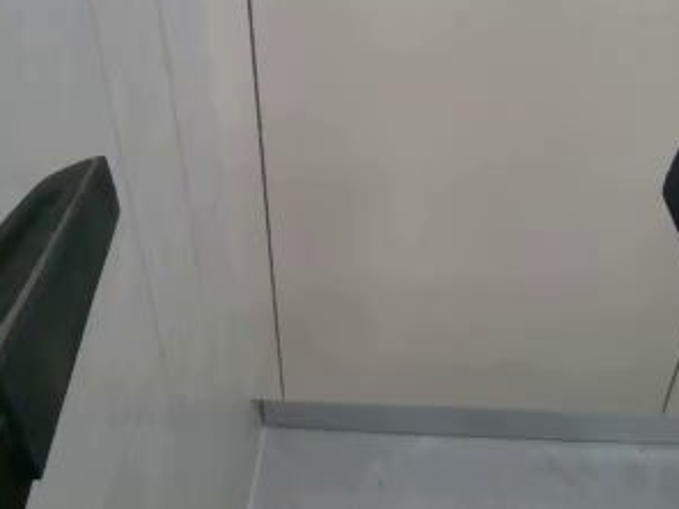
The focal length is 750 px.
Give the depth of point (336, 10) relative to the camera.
23.3 in

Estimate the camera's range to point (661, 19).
23.1 in

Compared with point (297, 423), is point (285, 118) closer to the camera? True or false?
True

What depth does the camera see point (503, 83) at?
24.6 in

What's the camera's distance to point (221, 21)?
23.5 in

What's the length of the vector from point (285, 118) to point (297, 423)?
15.9 in

